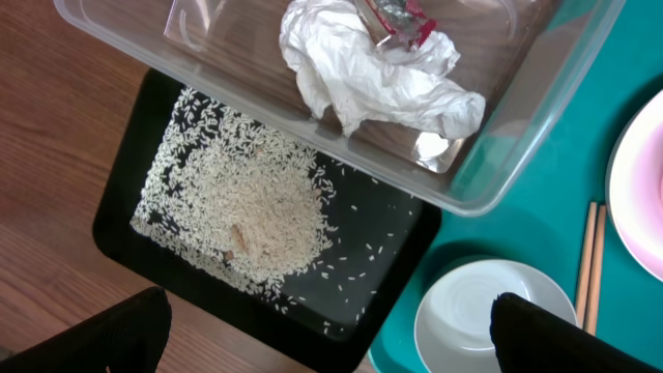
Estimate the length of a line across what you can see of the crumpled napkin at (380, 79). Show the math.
Real size ~ 16.5 cm
Endpoints: (279, 44), (483, 115)
Size in pixels = sqrt((483 - 279)**2 + (115 - 44)**2) = 216 px
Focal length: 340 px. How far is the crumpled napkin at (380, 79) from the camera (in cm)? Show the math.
Depth = focal length * real size / size in pixels = 340 * 16.5 / 216 = 26.0 cm
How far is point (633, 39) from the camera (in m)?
0.26
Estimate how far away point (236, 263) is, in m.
0.33
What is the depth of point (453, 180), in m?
0.29
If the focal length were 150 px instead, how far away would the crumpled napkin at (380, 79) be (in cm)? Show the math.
Depth = focal length * real size / size in pixels = 150 * 16.5 / 216 = 11.5 cm
